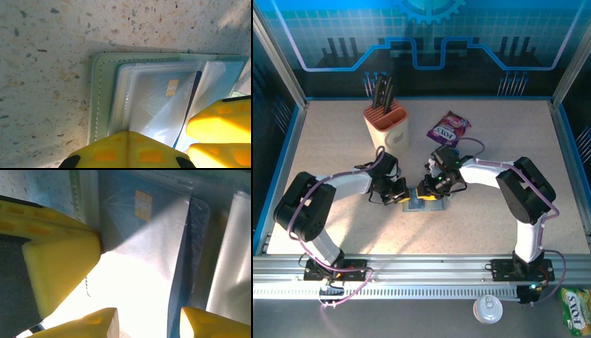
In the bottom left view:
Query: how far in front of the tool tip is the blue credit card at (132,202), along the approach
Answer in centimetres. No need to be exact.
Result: 3 centimetres.
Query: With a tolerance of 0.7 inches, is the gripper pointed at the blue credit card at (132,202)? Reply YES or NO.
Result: NO.
